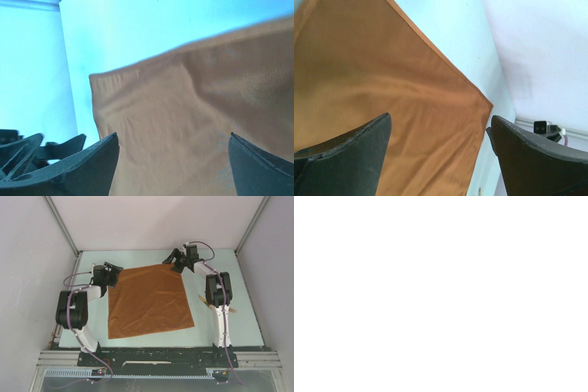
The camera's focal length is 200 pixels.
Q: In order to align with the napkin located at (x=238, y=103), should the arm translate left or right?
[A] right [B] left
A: A
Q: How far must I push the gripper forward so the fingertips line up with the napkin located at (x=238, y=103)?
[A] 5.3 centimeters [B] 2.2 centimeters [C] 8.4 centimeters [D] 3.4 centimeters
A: D
